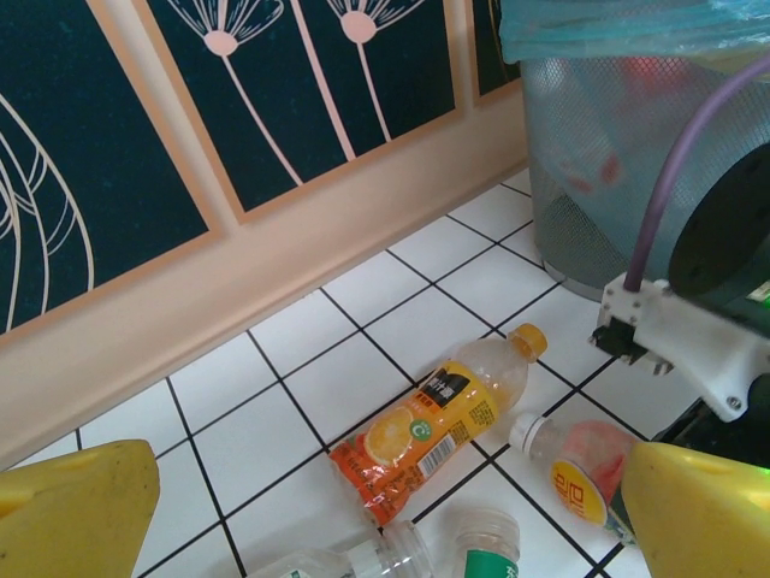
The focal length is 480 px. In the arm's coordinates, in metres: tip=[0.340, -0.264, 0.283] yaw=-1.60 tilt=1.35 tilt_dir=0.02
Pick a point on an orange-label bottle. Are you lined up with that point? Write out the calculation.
Orange-label bottle: at (389, 460)
Going straight down, the gripper lands: below the picture
Gap right in the picture ≈ -0.040 m
Gap up in the picture ≈ 0.129 m
Picture right, in the arm's axes = (cos(yaw), sin(yaw)) = (cos(-1.60), sin(-1.60)) = (-0.029, -1.000)
Picture up, in the arm's axes = (-sin(yaw), cos(yaw)) = (1.000, -0.029)
Move = gap right * picture right + gap up * picture up = -0.040 * (-0.029, -1.000) + 0.129 * (1.000, -0.029) = (0.130, 0.036) m
Target = tip + move = (0.340, -0.264) + (0.130, 0.036) = (0.470, -0.228) m
Length of the move = sqrt(0.130^2 + 0.036^2) = 0.135 m
Lined up (within 0.02 m)? 0.135 >= 0.02, so no
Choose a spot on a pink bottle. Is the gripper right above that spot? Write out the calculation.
Pink bottle: at (581, 456)
Going straight down, the gripper lands: below the picture
Gap right in the picture ≈ 0.086 m
Gap up in the picture ≈ 0.117 m
Picture right, in the arm's axes = (cos(yaw), sin(yaw)) = (cos(-1.60), sin(-1.60)) = (-0.029, -1.000)
Picture up, in the arm's axes = (-sin(yaw), cos(yaw)) = (1.000, -0.029)
Move = gap right * picture right + gap up * picture up = 0.086 * (-0.029, -1.000) + 0.117 * (1.000, -0.029) = (0.115, -0.089) m
Target = tip + move = (0.340, -0.264) + (0.115, -0.089) = (0.455, -0.353) m
Length of the move = sqrt(0.115^2 + (-0.089)^2) = 0.145 m
Lined up (within 0.02 m)? 0.145 >= 0.02, so no
